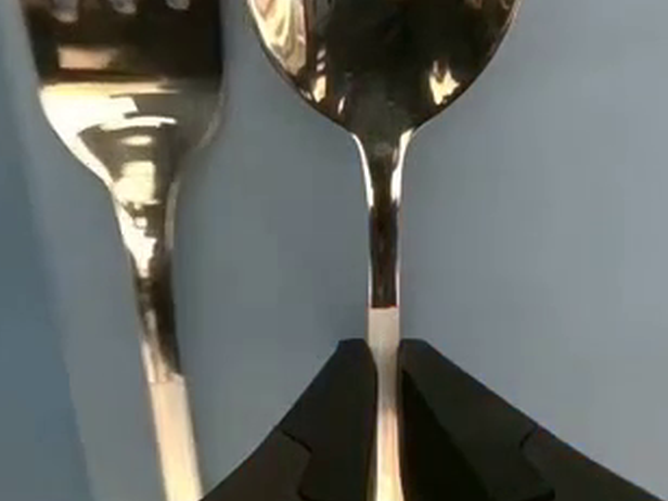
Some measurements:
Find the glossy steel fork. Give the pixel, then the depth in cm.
x=122, y=48, 9 cm

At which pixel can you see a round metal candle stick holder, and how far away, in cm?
not in this picture

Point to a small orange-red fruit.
not visible

